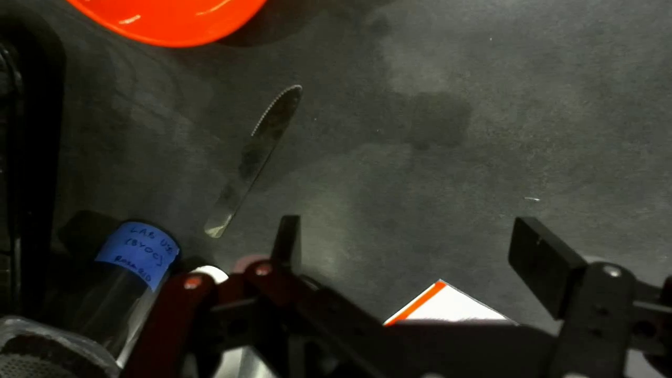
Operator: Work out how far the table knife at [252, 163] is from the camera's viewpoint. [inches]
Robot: 11 inches
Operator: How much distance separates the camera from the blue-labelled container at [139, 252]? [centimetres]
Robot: 31 centimetres
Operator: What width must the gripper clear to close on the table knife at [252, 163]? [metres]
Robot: 0.02 metres
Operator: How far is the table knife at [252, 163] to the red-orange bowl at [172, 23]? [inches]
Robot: 4 inches
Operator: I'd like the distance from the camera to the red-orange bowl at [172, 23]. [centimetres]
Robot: 20 centimetres
